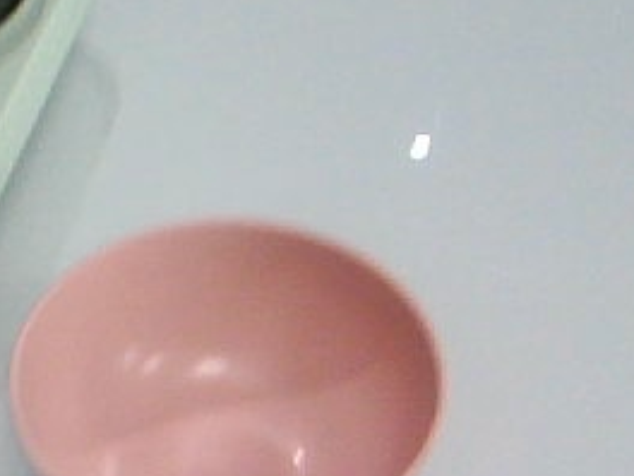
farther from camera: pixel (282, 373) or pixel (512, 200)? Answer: pixel (512, 200)
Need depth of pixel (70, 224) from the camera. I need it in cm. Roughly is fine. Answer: 49 cm
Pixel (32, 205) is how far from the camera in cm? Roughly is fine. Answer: 50 cm
